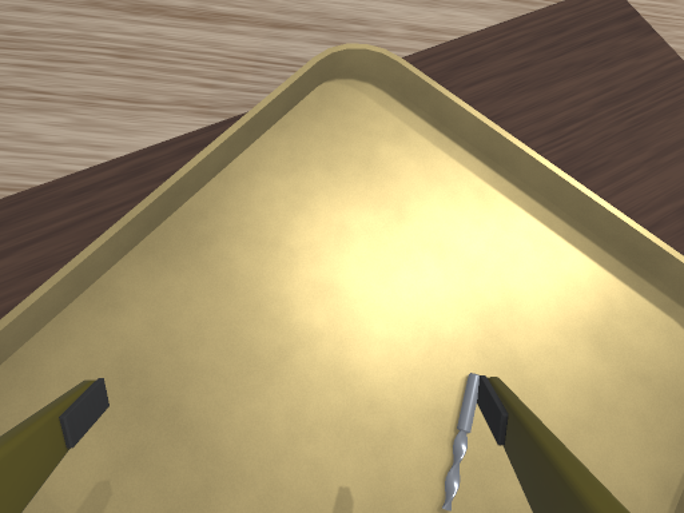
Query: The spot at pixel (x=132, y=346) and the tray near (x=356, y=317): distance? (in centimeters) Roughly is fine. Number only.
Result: 11
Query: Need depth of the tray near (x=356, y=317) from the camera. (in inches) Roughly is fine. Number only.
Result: 8
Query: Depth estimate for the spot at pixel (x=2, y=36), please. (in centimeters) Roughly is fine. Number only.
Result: 24
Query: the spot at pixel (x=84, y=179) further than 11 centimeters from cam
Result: Yes
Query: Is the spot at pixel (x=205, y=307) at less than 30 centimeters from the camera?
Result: Yes
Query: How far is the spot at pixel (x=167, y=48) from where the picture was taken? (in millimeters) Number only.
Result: 253
